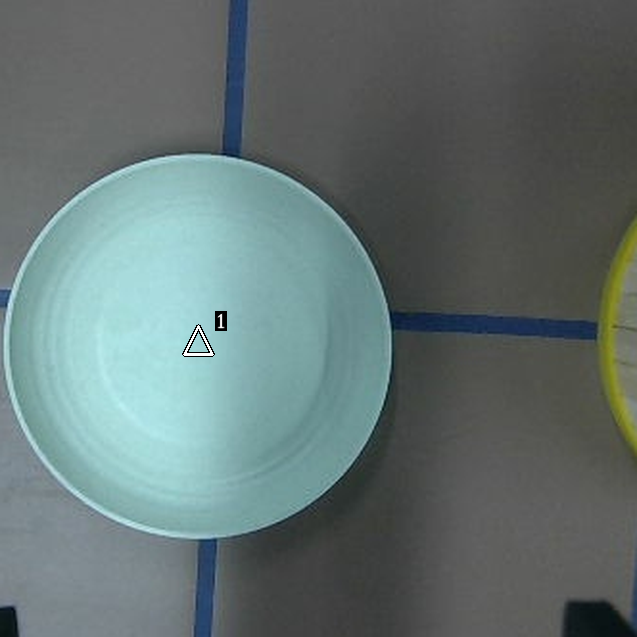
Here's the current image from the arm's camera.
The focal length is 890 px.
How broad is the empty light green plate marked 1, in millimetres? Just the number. 200
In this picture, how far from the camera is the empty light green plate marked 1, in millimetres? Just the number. 479
